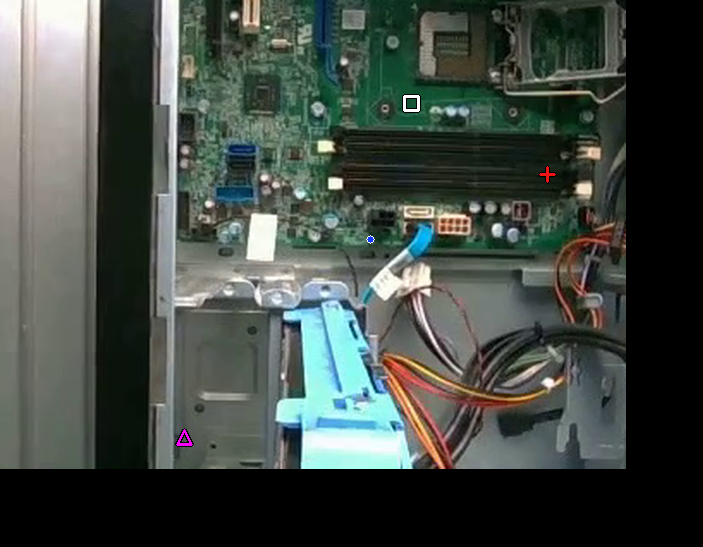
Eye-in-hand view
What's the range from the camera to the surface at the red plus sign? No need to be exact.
400 mm
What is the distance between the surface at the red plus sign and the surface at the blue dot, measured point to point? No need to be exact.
109 mm
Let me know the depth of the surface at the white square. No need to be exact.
400 mm
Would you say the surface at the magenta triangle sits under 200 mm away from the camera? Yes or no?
no
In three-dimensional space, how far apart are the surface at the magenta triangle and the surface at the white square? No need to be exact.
241 mm
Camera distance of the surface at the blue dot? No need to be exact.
399 mm
